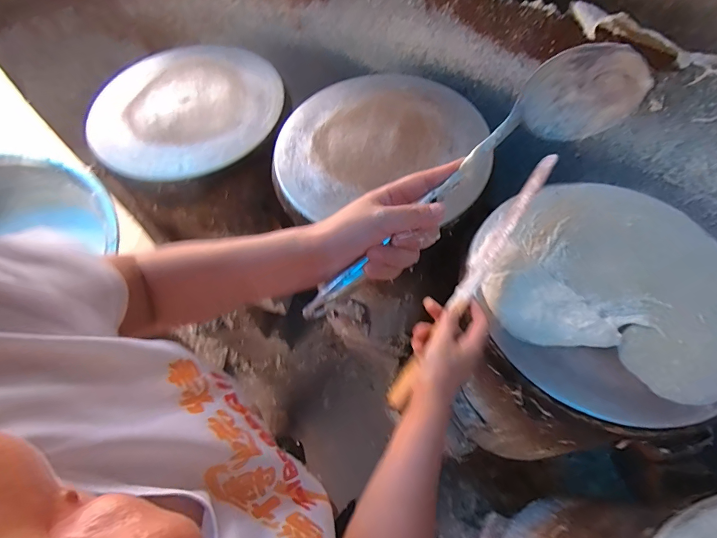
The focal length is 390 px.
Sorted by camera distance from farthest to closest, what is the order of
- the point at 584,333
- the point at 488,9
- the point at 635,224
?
the point at 488,9, the point at 635,224, the point at 584,333

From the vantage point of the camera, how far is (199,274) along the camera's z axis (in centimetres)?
36.1

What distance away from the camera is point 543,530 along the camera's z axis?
2.305ft

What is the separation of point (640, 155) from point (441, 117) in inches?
14.22

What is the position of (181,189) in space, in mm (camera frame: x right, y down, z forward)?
(-326, -148, 727)

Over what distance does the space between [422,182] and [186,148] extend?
56.4 centimetres

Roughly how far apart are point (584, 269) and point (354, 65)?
731mm

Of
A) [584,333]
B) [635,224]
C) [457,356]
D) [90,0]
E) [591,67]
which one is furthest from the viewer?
[90,0]

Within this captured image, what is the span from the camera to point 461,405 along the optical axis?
772 millimetres

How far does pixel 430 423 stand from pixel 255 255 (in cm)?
25.6

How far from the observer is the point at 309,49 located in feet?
3.275

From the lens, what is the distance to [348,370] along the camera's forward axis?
1416 mm

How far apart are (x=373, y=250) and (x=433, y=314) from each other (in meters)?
0.219

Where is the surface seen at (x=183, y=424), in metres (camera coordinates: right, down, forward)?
(-0.119, 0.106, 0.269)

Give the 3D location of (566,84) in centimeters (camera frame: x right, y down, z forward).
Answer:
(18.4, -16.2, 34.8)

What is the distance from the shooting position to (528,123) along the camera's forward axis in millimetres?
368

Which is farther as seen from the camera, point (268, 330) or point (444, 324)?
point (268, 330)

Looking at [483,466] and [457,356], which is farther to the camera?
[483,466]

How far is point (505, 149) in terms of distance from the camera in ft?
2.829

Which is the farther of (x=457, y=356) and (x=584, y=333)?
(x=584, y=333)

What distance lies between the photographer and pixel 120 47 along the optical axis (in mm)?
1085

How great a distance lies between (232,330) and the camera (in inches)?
47.23

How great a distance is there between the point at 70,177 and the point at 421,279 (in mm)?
862
